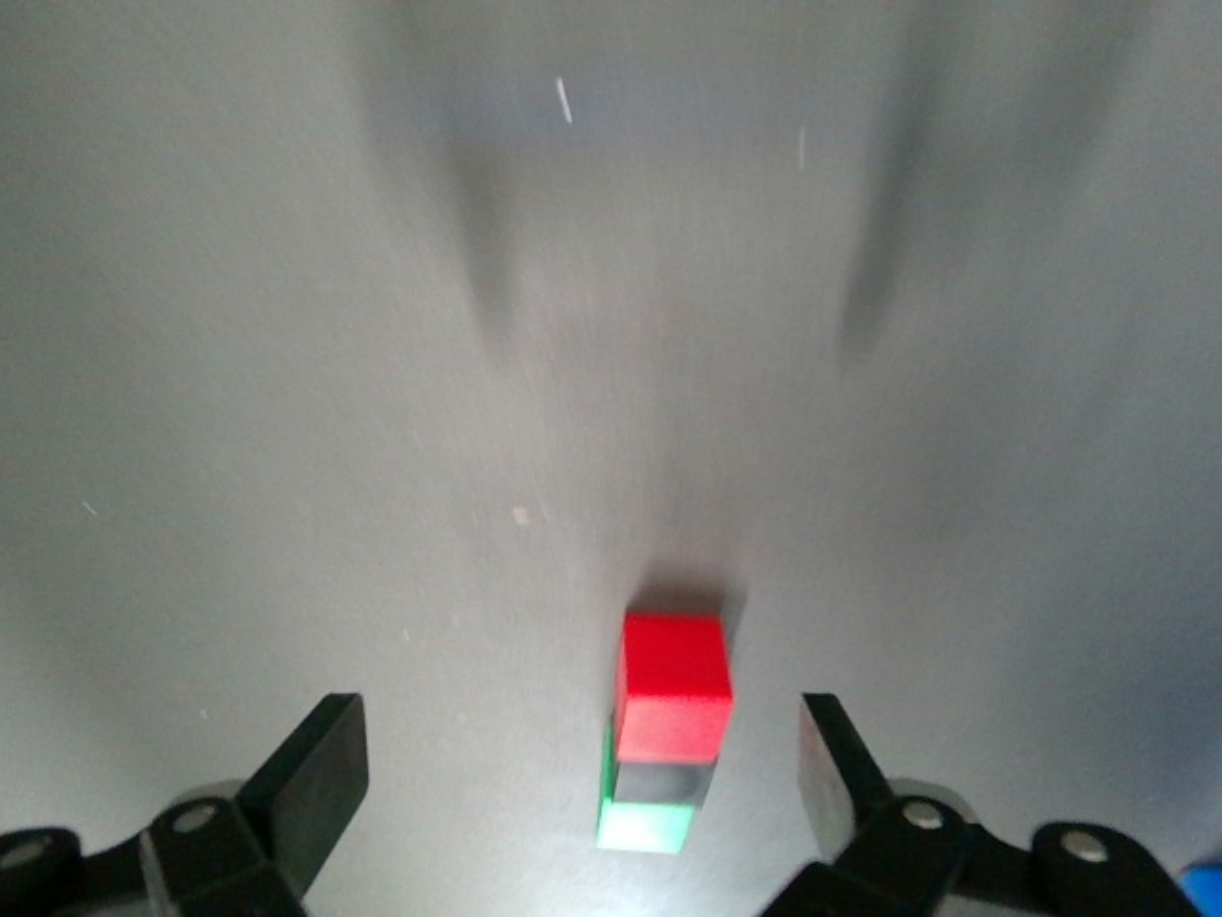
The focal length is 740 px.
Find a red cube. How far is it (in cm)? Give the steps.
Position in the image: (673, 677)
Opposite edges: (672, 760), (676, 615)
Span in the image = sqrt((676 - 672)**2 + (760 - 615)**2) = 145 px
Actual span ~ 4.9 cm
Depth = focal length * actual span / span in the image = 740 * 4.9 / 145 = 25.0 cm
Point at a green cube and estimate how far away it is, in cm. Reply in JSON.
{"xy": [631, 826], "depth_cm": 28.5}
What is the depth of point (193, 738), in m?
0.32
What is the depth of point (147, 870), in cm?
9.6
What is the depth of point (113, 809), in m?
0.36
